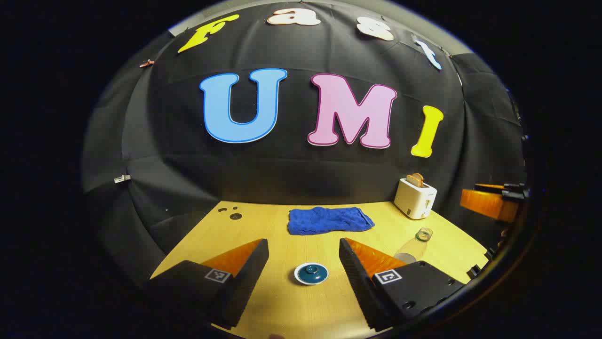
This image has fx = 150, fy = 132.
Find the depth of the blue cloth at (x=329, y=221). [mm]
567

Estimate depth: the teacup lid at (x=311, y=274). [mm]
285

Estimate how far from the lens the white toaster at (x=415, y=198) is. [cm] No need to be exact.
53

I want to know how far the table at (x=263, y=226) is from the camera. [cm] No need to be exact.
55

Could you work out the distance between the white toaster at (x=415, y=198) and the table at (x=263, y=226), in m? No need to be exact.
0.66

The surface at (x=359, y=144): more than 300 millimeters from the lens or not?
Yes.

